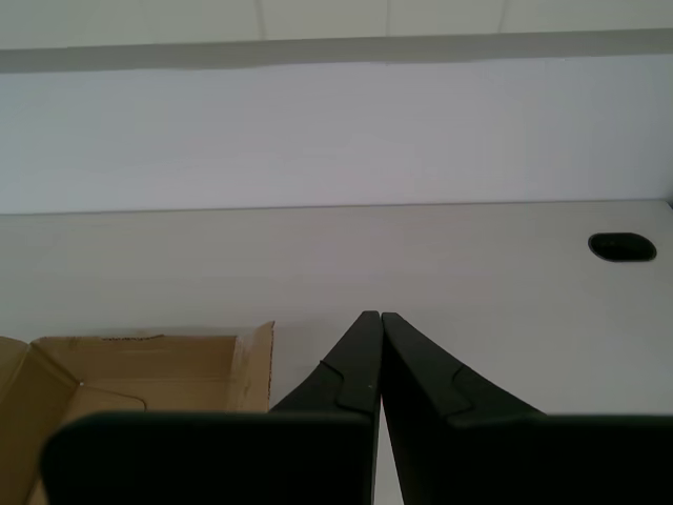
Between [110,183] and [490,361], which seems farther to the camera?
[110,183]

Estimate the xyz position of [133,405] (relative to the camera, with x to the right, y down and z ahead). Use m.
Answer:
(-0.252, 0.180, 0.483)

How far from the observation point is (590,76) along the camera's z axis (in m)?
0.547

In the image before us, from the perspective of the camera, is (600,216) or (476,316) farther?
(600,216)

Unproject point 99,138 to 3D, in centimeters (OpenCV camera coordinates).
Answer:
(-36.4, -17.2, 60.2)

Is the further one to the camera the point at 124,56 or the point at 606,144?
the point at 606,144

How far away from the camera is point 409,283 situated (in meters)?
0.598

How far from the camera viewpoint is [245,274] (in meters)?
0.620

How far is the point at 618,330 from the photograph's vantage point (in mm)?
537

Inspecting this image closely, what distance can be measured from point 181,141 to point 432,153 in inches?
14.97

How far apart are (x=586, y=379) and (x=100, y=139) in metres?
0.742

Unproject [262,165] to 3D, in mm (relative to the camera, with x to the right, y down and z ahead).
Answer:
(-129, -139, 642)

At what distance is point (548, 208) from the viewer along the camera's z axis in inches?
26.97

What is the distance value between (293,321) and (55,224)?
1.565 ft

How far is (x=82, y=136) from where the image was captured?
59.8 cm

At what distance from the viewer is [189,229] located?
0.682m

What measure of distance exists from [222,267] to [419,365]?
591mm

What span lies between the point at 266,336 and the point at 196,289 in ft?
0.899

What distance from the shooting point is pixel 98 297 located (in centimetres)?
59.9

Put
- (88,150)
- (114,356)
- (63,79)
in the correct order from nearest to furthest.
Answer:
1. (114,356)
2. (63,79)
3. (88,150)

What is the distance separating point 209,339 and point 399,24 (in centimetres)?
40.6

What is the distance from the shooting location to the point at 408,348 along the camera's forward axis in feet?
0.268

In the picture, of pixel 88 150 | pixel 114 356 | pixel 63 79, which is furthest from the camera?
pixel 88 150
